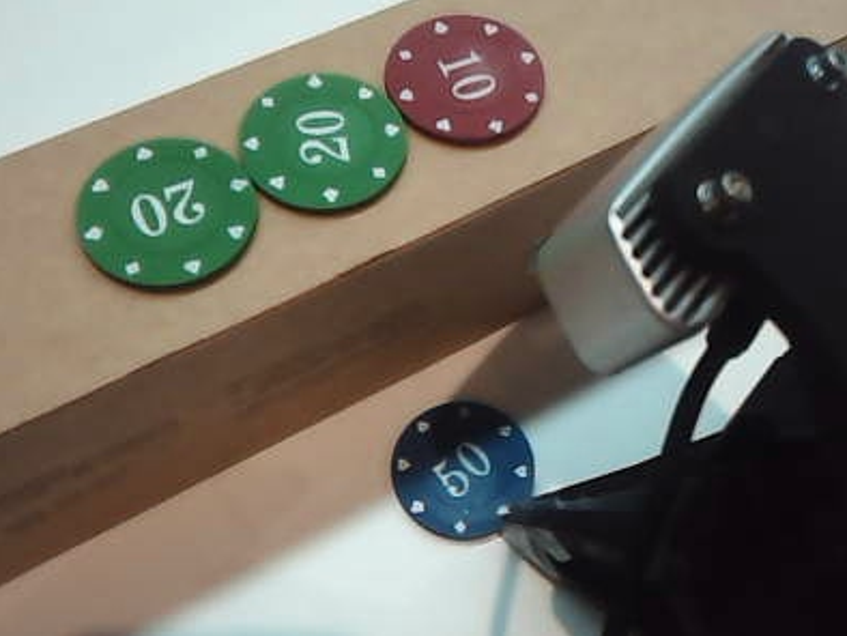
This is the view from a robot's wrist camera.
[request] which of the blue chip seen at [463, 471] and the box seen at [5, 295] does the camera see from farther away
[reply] blue chip
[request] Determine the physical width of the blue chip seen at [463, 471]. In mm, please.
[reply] 39
